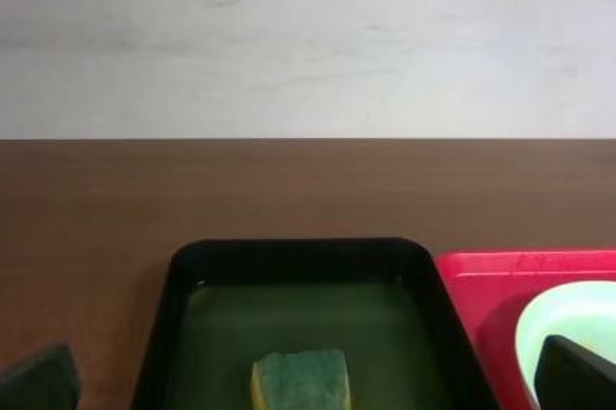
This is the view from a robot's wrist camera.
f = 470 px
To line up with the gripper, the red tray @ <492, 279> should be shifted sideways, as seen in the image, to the left.
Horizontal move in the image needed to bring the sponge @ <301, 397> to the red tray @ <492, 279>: right.
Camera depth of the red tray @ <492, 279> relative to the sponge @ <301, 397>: farther.
